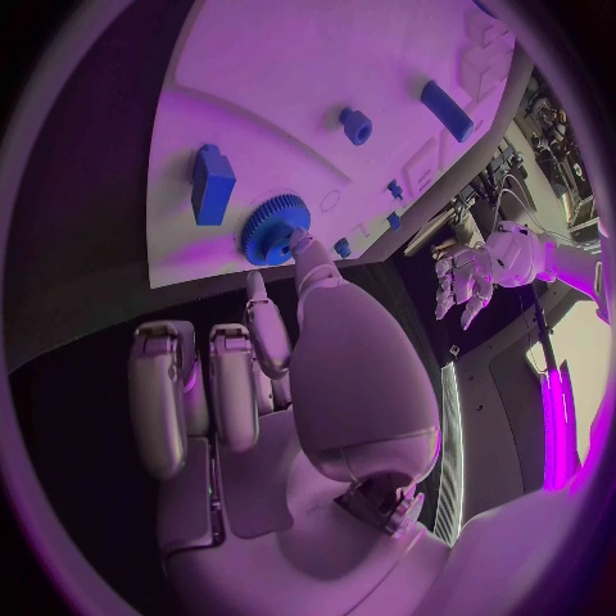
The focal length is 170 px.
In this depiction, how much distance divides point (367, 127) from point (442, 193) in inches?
18.38

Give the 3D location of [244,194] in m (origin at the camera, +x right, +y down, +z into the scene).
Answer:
(-0.037, -0.057, 0.095)

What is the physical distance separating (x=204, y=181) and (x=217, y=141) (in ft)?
0.079

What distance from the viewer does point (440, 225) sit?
3.955ft

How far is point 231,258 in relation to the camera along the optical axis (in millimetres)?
140

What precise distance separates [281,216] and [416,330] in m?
2.167

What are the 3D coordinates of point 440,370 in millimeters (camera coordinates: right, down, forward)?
(2086, 760, 2066)

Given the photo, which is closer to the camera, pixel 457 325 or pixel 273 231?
pixel 273 231

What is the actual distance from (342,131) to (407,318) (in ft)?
6.376

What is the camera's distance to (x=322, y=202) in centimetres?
14.7

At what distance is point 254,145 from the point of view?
0.073 meters

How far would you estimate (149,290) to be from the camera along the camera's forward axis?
10.9 cm

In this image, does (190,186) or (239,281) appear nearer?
(190,186)

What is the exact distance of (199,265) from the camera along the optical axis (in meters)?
0.121

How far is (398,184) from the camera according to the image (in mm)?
188

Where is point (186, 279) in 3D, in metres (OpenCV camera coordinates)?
(-0.099, -0.019, 0.125)

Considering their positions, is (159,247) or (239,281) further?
(239,281)

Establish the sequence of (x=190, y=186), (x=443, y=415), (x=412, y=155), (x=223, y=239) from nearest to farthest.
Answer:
(x=190, y=186)
(x=223, y=239)
(x=412, y=155)
(x=443, y=415)

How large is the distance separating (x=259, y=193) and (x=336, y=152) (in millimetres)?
54

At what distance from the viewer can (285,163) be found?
9.3cm

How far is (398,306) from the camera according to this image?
1.583 metres

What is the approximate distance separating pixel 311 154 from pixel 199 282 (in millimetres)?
131

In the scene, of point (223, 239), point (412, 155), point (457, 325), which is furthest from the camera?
point (457, 325)
